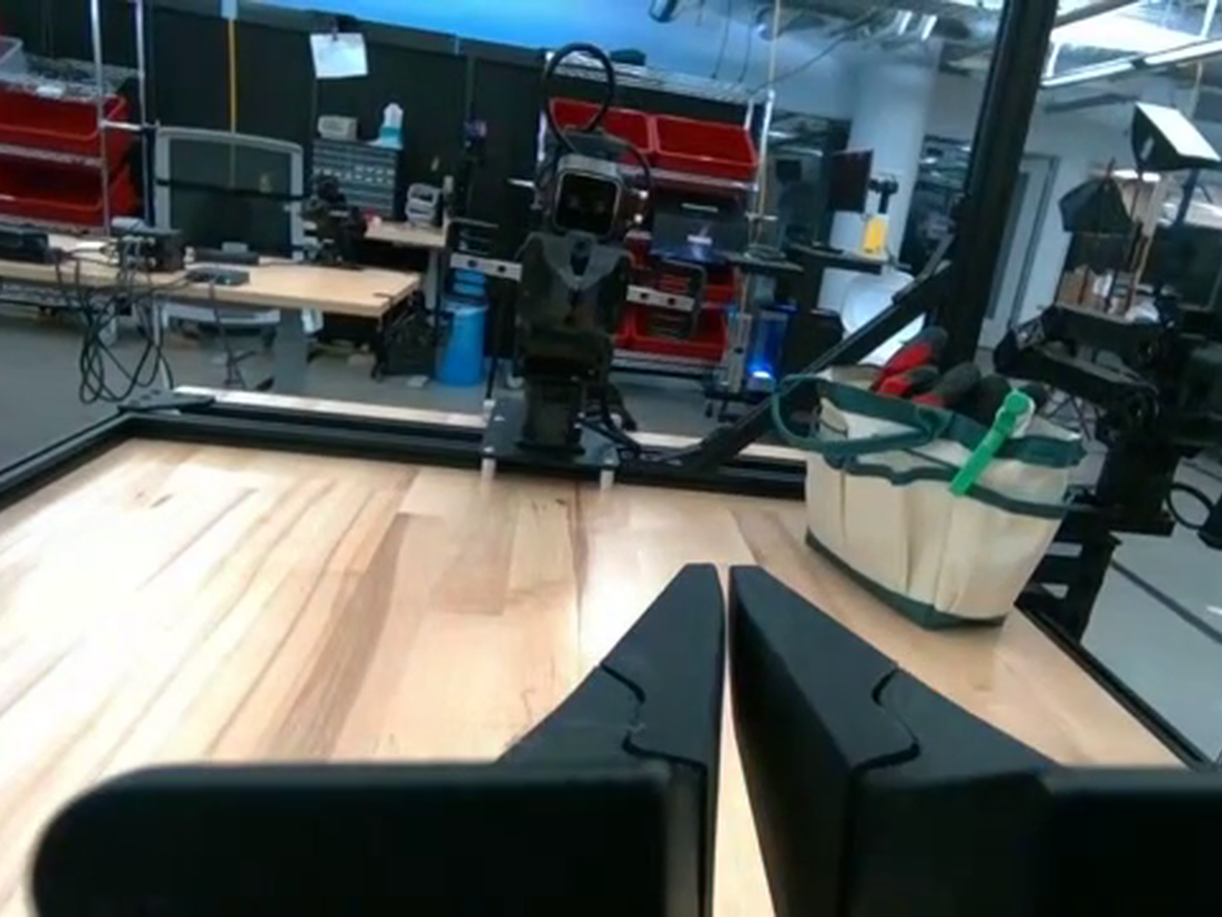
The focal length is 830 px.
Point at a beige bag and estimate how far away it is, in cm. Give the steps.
Position in the image: (943, 548)
Edge pixels: (808, 484), (1052, 537)
Size in the image = sqrt((1052 - 808)**2 + (537 - 484)**2) = 250 px
True size ~ 17.8 cm
Depth = focal length * true size / size in the image = 830 * 17.8 / 250 = 59.1 cm
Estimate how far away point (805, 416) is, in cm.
66.9
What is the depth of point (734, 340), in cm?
465.8
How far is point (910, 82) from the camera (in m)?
4.79
